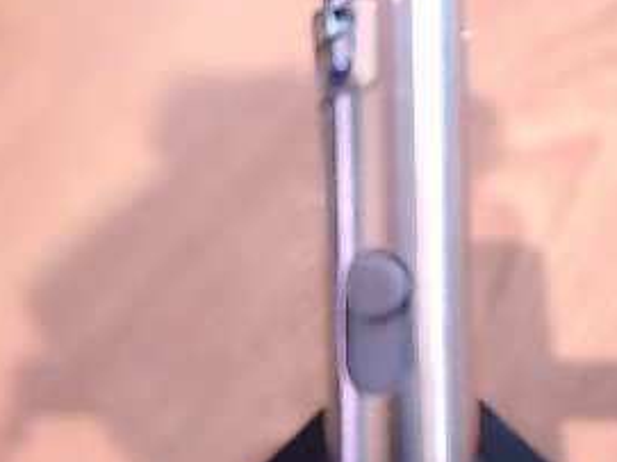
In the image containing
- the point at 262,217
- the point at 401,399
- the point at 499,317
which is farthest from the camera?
the point at 262,217

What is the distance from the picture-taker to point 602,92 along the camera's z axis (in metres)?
0.283

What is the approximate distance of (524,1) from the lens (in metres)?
0.295

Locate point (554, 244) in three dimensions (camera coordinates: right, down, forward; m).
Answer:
(0.067, 0.004, 0.276)

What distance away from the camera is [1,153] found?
319 mm

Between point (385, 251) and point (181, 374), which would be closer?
point (385, 251)

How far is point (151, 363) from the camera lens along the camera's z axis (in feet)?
0.961

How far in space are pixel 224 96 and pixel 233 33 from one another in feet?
0.067

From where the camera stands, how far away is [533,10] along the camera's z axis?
29.3cm

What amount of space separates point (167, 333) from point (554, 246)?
111mm

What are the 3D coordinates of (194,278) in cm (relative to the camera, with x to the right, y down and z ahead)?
(-3.2, 1.4, 29.6)

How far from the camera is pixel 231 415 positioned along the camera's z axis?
285 mm

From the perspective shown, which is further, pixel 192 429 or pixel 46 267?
pixel 46 267

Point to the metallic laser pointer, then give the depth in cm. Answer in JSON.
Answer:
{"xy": [390, 130], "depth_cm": 10.4}

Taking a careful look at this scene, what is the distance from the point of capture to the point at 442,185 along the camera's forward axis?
0.344 ft

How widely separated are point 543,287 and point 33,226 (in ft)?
0.491

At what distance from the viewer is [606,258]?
27.3cm

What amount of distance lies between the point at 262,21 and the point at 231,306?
0.087 m
